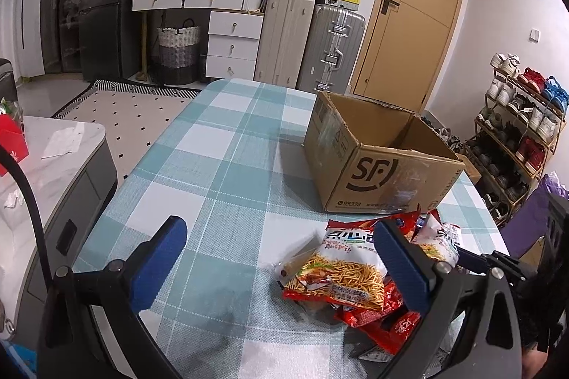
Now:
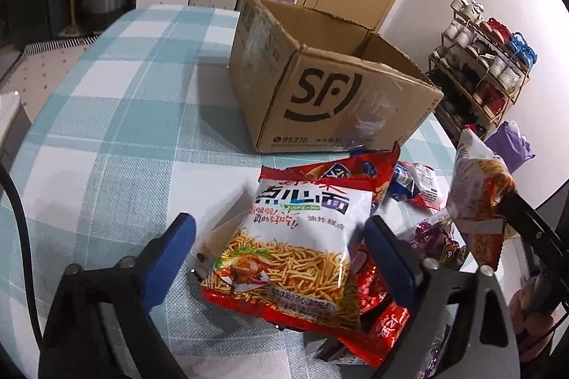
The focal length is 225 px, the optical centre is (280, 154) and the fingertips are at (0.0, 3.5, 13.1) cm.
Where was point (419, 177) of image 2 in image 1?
[445, 232]
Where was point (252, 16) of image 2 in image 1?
[325, 112]
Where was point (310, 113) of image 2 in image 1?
[363, 185]
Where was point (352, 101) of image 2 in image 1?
[392, 177]
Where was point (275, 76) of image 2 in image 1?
[342, 161]
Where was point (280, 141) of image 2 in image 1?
[342, 204]
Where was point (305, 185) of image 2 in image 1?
[357, 230]
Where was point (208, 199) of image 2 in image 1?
[290, 238]
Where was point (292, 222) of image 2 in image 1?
[348, 248]
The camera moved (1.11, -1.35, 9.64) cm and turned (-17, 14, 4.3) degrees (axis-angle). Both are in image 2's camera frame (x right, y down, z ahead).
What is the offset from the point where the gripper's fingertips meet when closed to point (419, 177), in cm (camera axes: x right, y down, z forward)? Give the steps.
Same point in image 1: (445, 232)
Lens distortion: too large to triangulate
Estimated depth ≈ 24.5 cm
Right of the camera ≈ 17.8 cm
Down from the camera ≈ 2.9 cm
Offset = (right, down, depth) - fingertips = (17.8, 2.9, 24.5) - (0.0, 3.5, 13.1) = (17.8, -0.6, 11.4) cm
Would the fingertips close on that exact spot? no
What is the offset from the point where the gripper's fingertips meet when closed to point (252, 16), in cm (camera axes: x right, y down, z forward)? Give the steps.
Same point in image 1: (325, 112)
Lens distortion: too large to triangulate
Estimated depth ≈ 21.3 cm
Right of the camera ≈ -3.0 cm
Down from the camera ≈ -15.3 cm
Offset = (right, down, depth) - fingertips = (-3.0, -15.3, 21.3) - (0.0, 3.5, 13.1) = (-3.0, -18.8, 8.2) cm
Would the fingertips close on that exact spot? no
